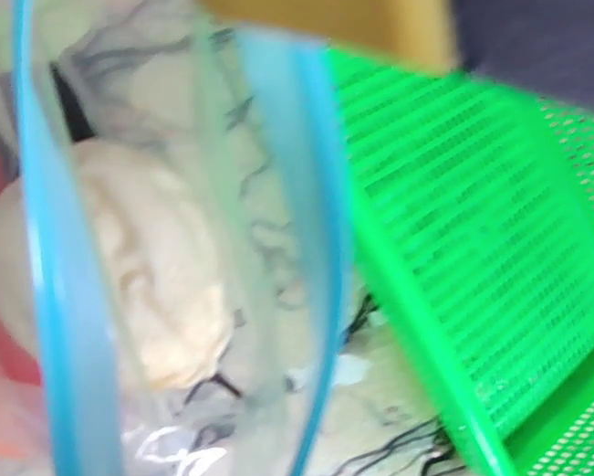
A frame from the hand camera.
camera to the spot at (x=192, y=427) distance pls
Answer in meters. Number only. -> 0.326
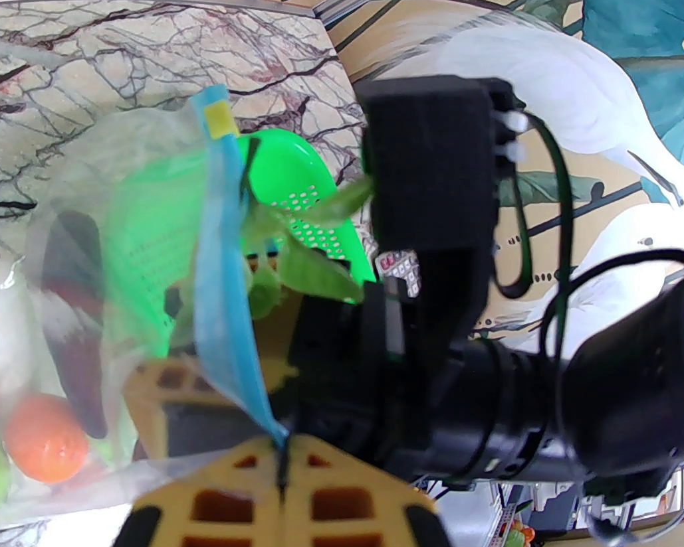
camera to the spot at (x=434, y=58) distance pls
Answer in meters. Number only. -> 0.717
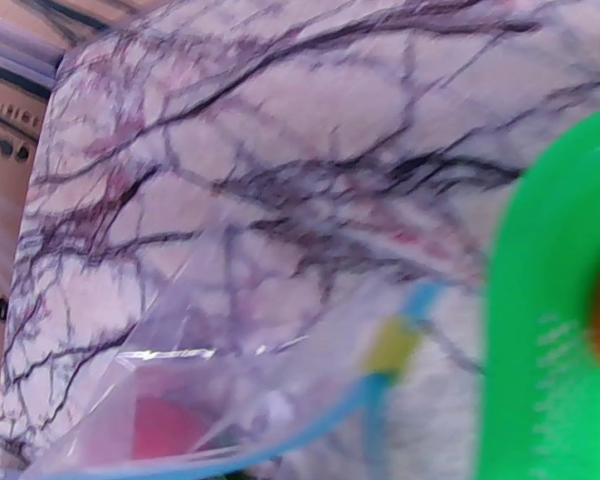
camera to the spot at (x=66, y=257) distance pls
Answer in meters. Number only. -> 0.476
